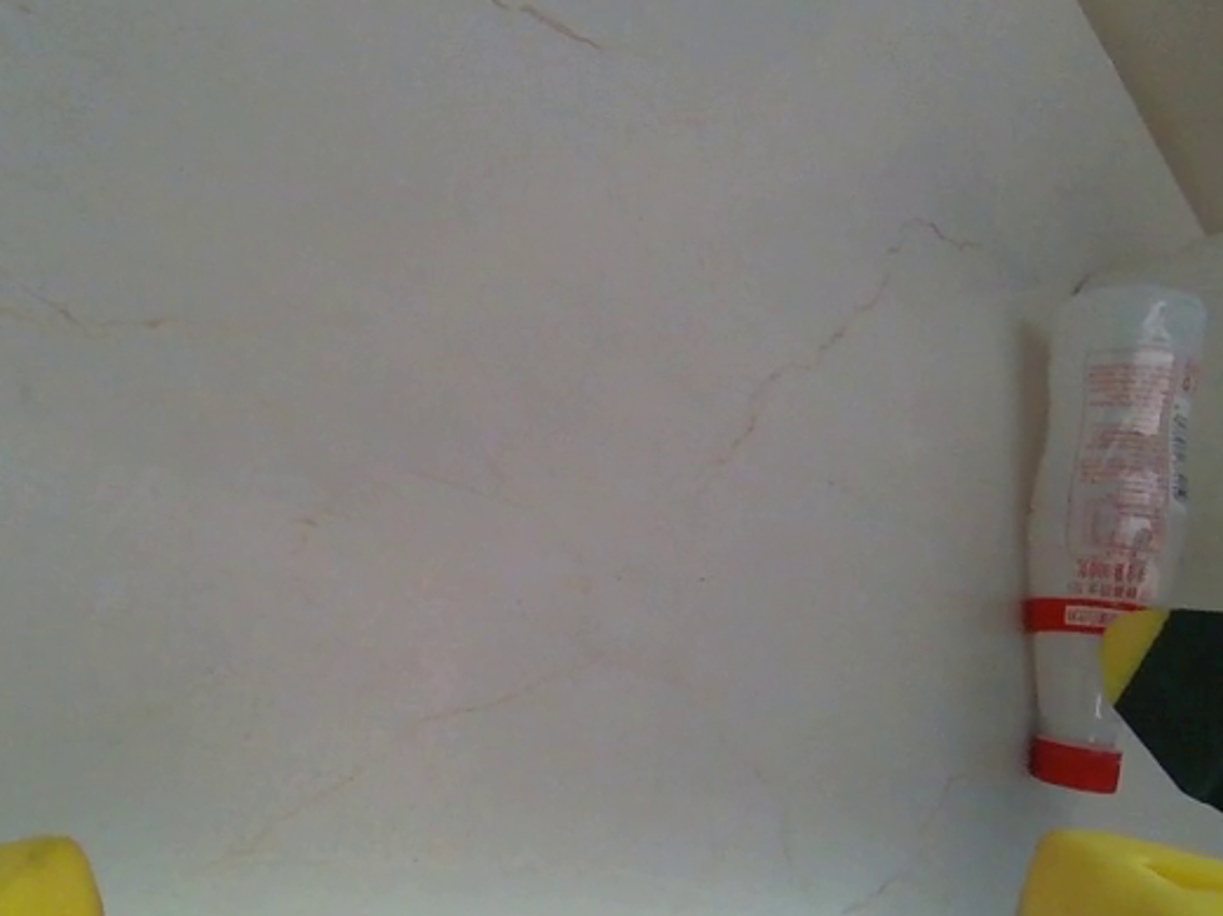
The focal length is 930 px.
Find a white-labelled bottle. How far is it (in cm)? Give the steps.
Position in the image: (1127, 346)
Endpoints: (1074, 787), (1136, 288)
Size in the image = sqrt((1136 - 1074)**2 + (787 - 288)**2) = 503 px
Physical size ~ 20.0 cm
Depth = focal length * physical size / size in the image = 930 * 20.0 / 503 = 37.0 cm
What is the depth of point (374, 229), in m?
0.18
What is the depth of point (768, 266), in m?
0.28
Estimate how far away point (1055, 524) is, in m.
0.36
